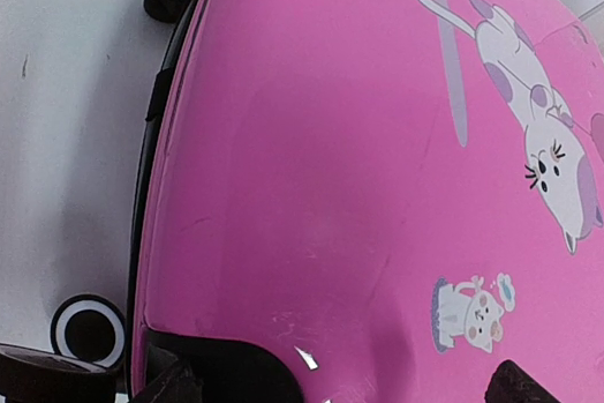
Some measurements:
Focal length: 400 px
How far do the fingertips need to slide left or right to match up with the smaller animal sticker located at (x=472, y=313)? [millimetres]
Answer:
right by 44
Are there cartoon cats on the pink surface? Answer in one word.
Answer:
Yes
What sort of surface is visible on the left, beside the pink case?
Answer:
A plain, pale grey surface
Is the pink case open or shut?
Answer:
The pink case appears to be shut.
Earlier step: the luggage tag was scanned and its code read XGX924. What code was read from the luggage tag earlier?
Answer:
XGX924
